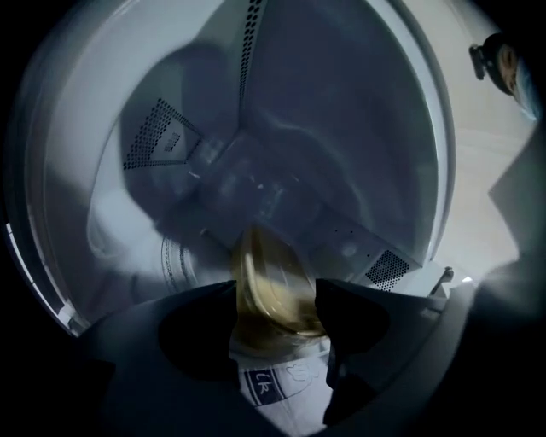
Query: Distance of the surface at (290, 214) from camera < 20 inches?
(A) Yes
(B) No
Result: (A)
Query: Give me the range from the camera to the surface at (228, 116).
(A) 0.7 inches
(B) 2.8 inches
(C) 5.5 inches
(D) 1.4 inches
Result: (C)
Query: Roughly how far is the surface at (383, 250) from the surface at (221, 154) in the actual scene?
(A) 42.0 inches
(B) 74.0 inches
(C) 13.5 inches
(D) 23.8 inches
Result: (C)
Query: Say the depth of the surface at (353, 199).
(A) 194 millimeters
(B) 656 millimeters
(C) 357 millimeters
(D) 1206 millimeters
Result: (A)
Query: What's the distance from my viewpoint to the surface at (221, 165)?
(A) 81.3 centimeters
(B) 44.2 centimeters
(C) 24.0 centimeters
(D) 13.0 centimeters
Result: (C)
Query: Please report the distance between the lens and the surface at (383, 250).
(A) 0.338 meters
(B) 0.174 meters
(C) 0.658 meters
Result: (B)
